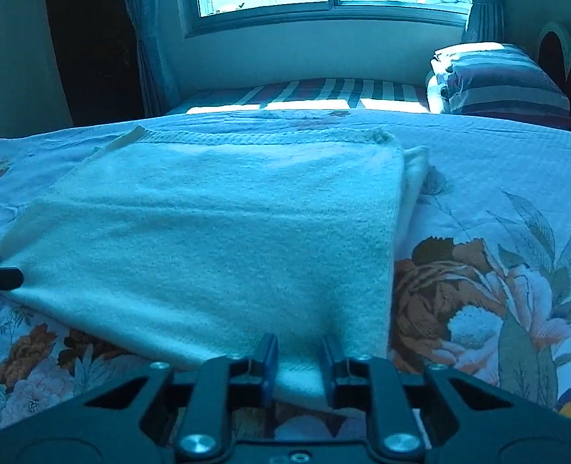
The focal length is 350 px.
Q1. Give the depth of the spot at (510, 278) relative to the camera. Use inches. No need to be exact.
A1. Somewhere near 7 in.

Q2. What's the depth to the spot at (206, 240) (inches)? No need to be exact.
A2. Estimated at 9 in.

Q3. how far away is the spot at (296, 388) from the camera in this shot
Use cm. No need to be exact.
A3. Somewhere near 12 cm.

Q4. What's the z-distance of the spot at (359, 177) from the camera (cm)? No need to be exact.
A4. It's roughly 25 cm from the lens.

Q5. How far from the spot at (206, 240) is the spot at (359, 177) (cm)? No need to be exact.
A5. Around 12 cm, point to point.

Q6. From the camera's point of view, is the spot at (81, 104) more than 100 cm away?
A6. yes

